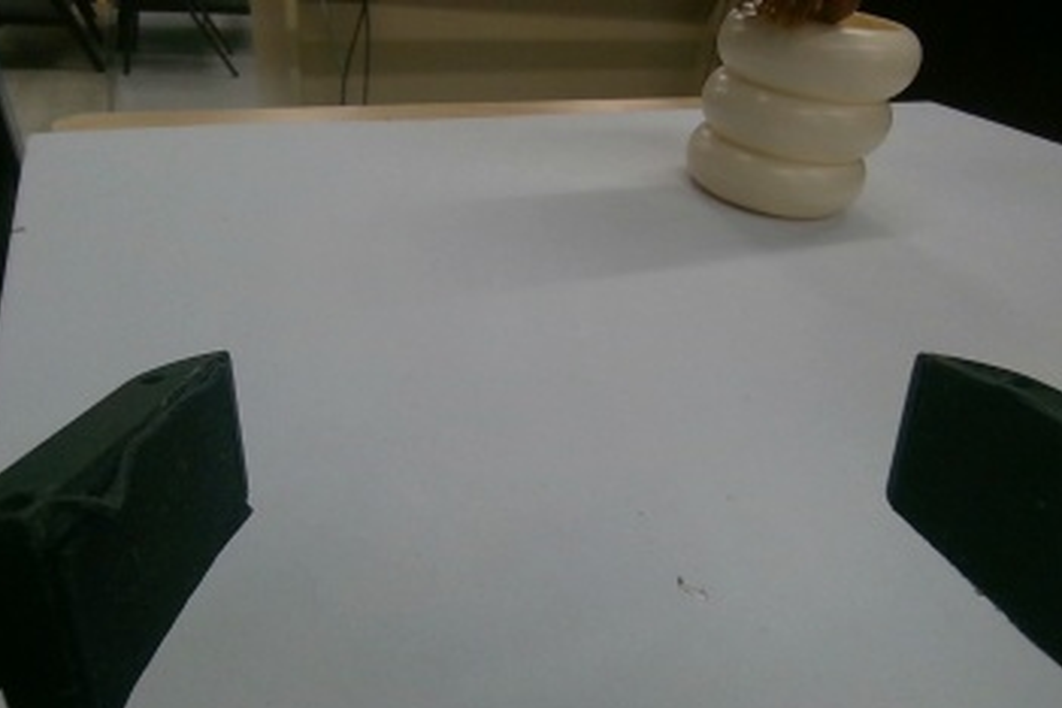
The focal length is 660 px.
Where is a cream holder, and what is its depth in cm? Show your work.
Position in the image: (806, 83)
Endpoints: (708, 81), (885, 134)
Size in pixels = √((885 − 708)² + (134 − 81)²) = 185 px
Actual size ≈ 9.8 cm
Depth = focal length × actual size / size in pixels = 660 × 9.8 / 185 = 35.0 cm
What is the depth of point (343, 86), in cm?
152.3
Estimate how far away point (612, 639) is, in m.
0.15
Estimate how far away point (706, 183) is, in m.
0.38
